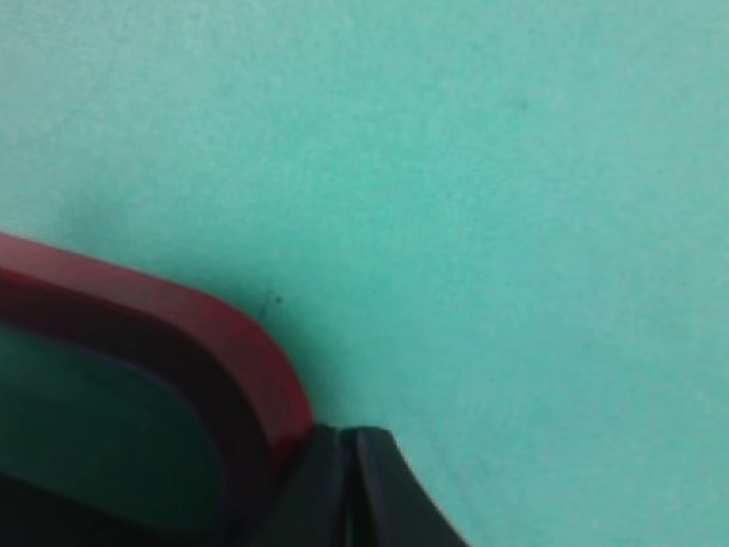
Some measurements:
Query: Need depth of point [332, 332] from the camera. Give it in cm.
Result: In camera coordinates, point [332, 332] has a depth of 12 centimetres.
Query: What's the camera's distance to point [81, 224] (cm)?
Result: Along the camera's viewing axis, point [81, 224] is 13 centimetres out.
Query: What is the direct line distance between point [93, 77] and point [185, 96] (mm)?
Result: Measured in 3D, the distance from point [93, 77] to point [185, 96] is 19 millimetres.
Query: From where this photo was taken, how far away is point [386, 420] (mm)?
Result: From where the picture was taken, point [386, 420] is about 122 millimetres away.
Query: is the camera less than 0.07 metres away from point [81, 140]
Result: nope
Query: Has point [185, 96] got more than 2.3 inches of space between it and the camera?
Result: yep
